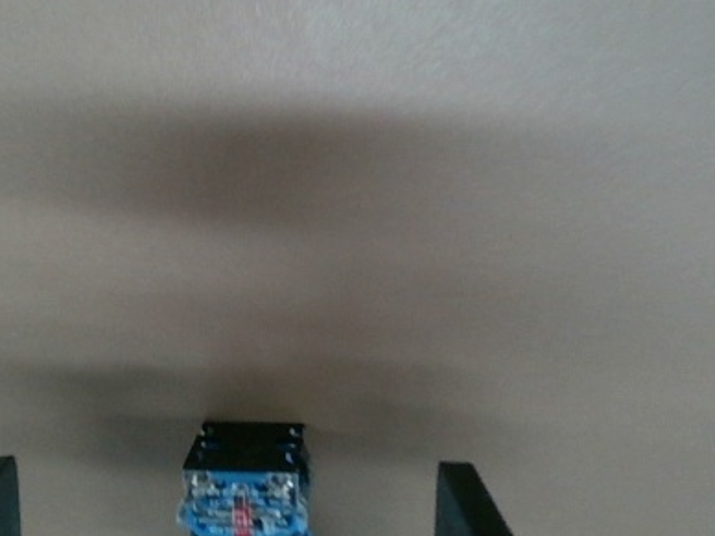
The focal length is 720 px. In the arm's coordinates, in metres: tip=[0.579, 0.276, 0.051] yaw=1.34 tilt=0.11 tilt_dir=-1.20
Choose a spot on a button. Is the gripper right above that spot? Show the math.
Button: pixel (244, 522)
Going straight down, the gripper lands at: (260, 380)
Error right in the image ~ -0.002 m
Error up in the image ~ -0.028 m
Image right, in the arm's axes = (cos(yaw), sin(yaw)) = (cos(1.34), sin(1.34)) = (0.229, 0.973)
Image up, in the arm's axes = (-sin(yaw), cos(yaw)) = (-0.973, 0.229)
Move = error right * image right + error up * image up = -0.002 * (0.229, 0.973) + (-0.028) * (-0.973, 0.229) = (0.027, -0.008) m
New position = tip + move = (0.579, 0.276) + (0.027, -0.008) = (0.606, 0.268) m
Distance to move = sqrt(0.027**2 + (-0.008)**2) = 0.028 m
Lined up (within 0.02 m)? 0.028 >= 0.02, so no
